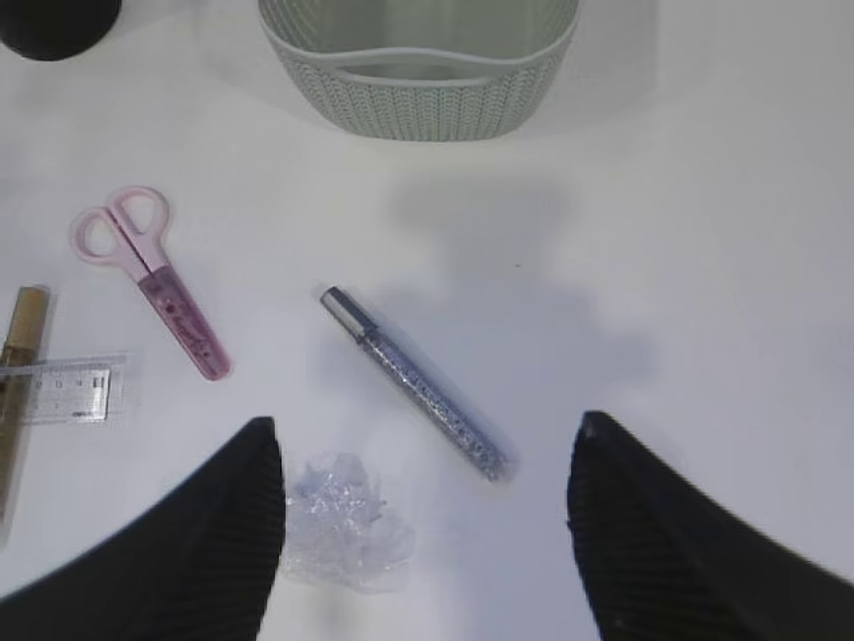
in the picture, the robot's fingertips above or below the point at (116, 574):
above
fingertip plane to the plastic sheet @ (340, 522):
14.7cm
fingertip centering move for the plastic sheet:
3.8cm left and 15.9cm down
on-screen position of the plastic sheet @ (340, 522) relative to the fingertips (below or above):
below
